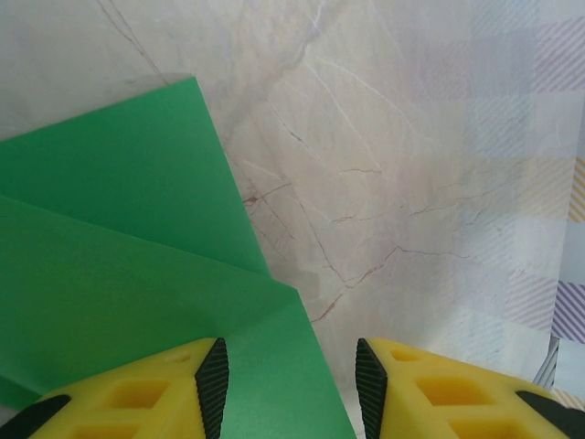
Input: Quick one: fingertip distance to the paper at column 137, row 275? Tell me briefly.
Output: Something like 4.4 centimetres.
